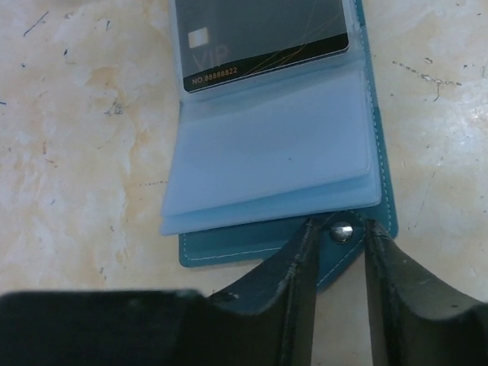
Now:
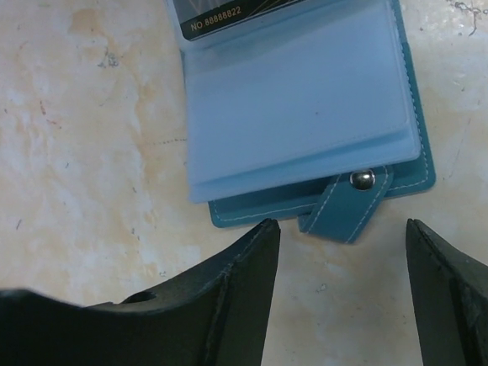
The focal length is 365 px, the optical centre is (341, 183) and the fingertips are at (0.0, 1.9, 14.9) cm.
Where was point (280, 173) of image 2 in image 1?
[250, 210]
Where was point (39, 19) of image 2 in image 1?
[62, 74]
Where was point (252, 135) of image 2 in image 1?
[230, 174]
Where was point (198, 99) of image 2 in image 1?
[187, 141]
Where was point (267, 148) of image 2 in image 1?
[242, 187]
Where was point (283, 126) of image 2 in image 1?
[260, 168]
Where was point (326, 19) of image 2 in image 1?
[308, 82]
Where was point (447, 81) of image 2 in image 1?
[413, 138]
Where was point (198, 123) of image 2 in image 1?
[183, 162]
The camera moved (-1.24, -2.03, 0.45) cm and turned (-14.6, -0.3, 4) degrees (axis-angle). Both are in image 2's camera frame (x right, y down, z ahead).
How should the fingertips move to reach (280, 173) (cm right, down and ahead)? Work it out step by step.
Same point in image 1: (250, 210)
Lens distortion: small
Without the rotation = (250, 210) rotated by (14.6, 0.3, -4) degrees = (250, 123)
Shift in y = 123 - 173 = -50 px
Pixels from centre = 123 - 183 = -60 px
Depth = (focal length * move down - pixels from centre * move ahead) / shift = (365 * (-2.03) - (-60) * 0.45) / (-50) = (-740.95 - (-27)) / (-50) = -713.95 / (-50) = 14.3 cm
Right of the camera = (x - centre x) * depth / focal length = (280 - 341) * 14.3 / 365 = -2.4 cm
Down from the camera = (y - centre y) * depth / focal length = (173 - 183) * 14.3 / 365 = -0.4 cm
Offset = (right, down, depth) - fingertips = (-2.4, -0.4, 14.3) - (0.0, 1.9, 14.9) = (-2.4, -2.3, -0.6) cm
Between the fingers? no
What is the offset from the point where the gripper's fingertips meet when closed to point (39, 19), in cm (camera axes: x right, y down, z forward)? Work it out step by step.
Same point in image 1: (62, 74)
Lens distortion: small
Without the rotation = (62, 74) rotated by (14.6, 0.3, -4) degrees = (23, -14)
Shift in y = -14 - 19 = -33 px
Pixels from centre = -14 - 183 = -197 px
Depth = (focal length * move down - pixels from centre * move ahead) / shift = (365 * (-2.03) - (-197) * 0.45) / (-33) = (-740.95 - (-88.65)) / (-33) = -652.3 / (-33) = 19.8 cm
Right of the camera ~ -16.7 cm
Down from the camera ~ -9.0 cm
Offset = (right, down, depth) - fingertips = (-16.7, -9.0, 19.8) - (0.0, 1.9, 14.9) = (-16.7, -10.9, 4.9) cm
Between the fingers? no
